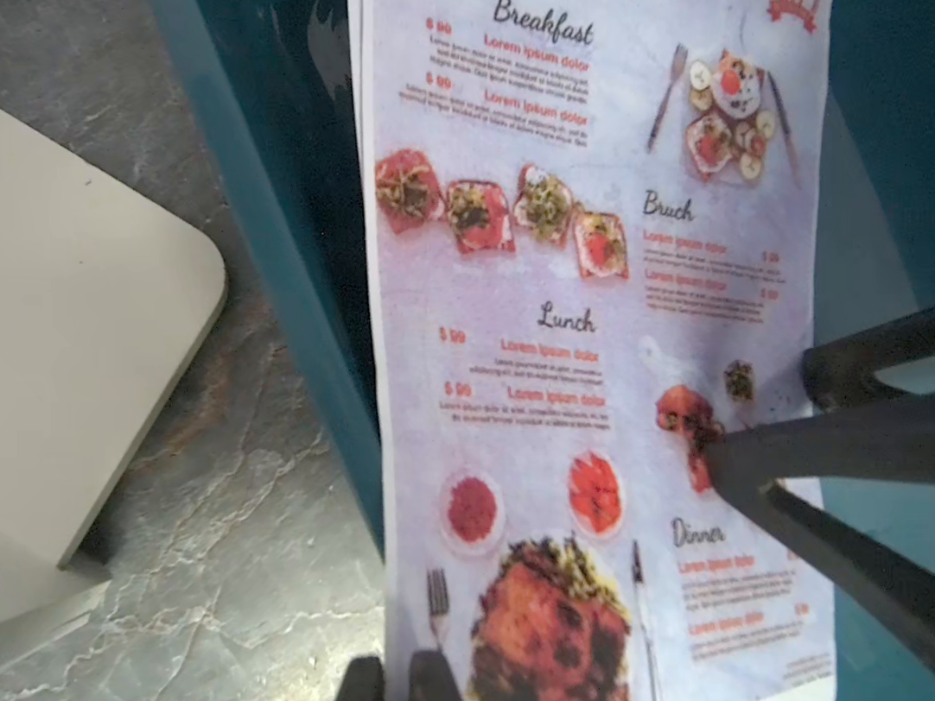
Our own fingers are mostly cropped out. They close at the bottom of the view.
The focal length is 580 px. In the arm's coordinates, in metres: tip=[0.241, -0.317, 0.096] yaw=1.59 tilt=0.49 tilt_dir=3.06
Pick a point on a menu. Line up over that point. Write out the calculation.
Menu: pixel (592, 28)
Going straight down, the gripper lands at: (379, 651)
Error right in the picture ≈ 0.056 m
Error up in the picture ≈ 0.130 m
Picture right, in the arm's axes = (cos(yaw), sin(yaw)) = (cos(1.59), sin(1.59)) = (-0.019, 1.000)
Picture up, in the arm's axes = (-sin(yaw), cos(yaw)) = (-1.000, -0.019)
Move = error right × picture right + error up × picture up = 0.056 × (-0.019, 1.000) + 0.130 × (-1.000, -0.019) = (-0.131, 0.054) m
Target = tip + move = (0.241, -0.317) + (-0.131, 0.054) = (0.110, -0.263) m
Distance to move = √((-0.131)² + 0.054²) = 0.142 m
Lined up before the move (within 0.02 m)? 0.142 ≥ 0.02, so no
